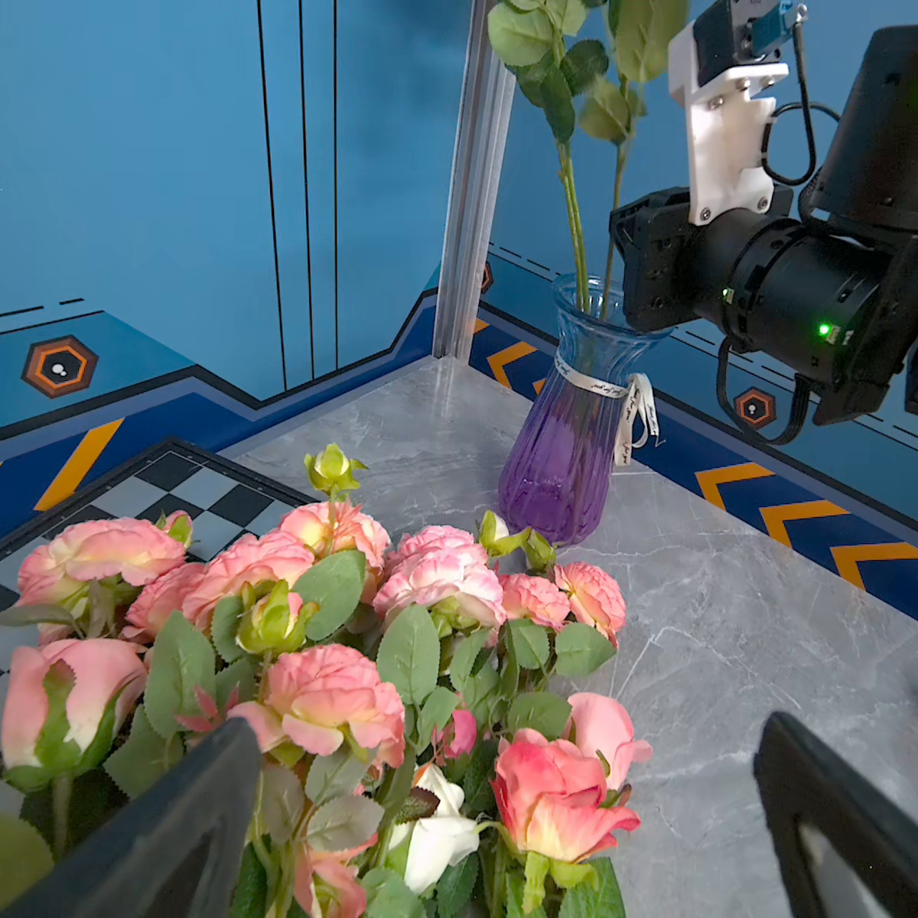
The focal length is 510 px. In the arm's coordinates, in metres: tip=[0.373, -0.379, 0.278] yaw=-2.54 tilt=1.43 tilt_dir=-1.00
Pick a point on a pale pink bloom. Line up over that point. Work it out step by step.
Pale pink bloom: at (596, 600)
Going straight down, the gripper lands: below the image
Gap right in the image ~ 0.107 m
Gap up in the image ~ 0.208 m
Image right, in the arm's axes = (cos(yaw), sin(yaw)) = (cos(-2.54), sin(-2.54)) = (-0.824, -0.566)
Image up, in the arm's axes = (-sin(yaw), cos(yaw)) = (0.566, -0.824)
Move = gap right * image right + gap up * image up = 0.107 * (-0.824, -0.566) + 0.208 * (0.566, -0.824) = (0.030, -0.232) m
New position = tip + move = (0.373, -0.379) + (0.030, -0.232) = (0.403, -0.611) m
Length of the move = sqrt(0.030**2 + (-0.232)**2) = 0.234 m
Lined up before the move (within 0.02 m)? 0.234 >= 0.02, so no
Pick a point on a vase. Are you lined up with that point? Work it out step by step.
Vase: at (560, 463)
Going straight down, the gripper lands: below the image
Gap right in the image ~ 0.078 m
Gap up in the image ~ 0.315 m
Image right, in the arm's axes = (cos(yaw), sin(yaw)) = (cos(-2.54), sin(-2.54)) = (-0.824, -0.566)
Image up, in the arm's axes = (-sin(yaw), cos(yaw)) = (0.566, -0.824)
Move = gap right * image right + gap up * image up = 0.078 * (-0.824, -0.566) + 0.315 * (0.566, -0.824) = (0.114, -0.304) m
New position = tip + move = (0.373, -0.379) + (0.114, -0.304) = (0.487, -0.683) m
Length of the move = sqrt(0.114**2 + (-0.304)**2) = 0.325 m
Lined up (within 0.02 m)? 0.325 >= 0.02, so no
